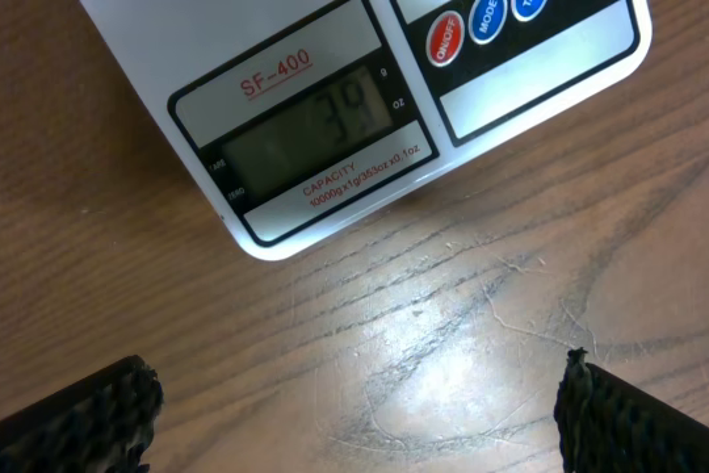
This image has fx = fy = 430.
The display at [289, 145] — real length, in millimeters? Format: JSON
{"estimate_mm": 51}
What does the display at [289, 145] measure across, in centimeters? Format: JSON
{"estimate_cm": 2.1}
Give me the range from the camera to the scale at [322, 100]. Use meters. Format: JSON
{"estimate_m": 0.132}
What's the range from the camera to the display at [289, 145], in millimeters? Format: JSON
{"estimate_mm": 135}
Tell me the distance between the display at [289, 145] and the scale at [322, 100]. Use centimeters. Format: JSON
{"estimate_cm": 1.7}
